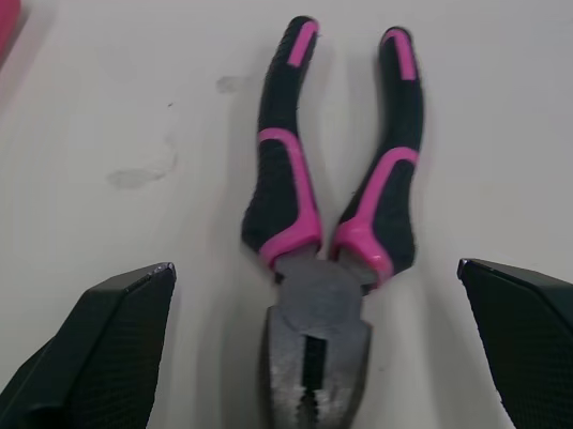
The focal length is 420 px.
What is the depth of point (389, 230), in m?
0.114
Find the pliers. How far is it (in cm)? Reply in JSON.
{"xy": [315, 338], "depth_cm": 10.0}
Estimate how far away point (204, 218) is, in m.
0.137
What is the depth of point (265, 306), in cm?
12.3
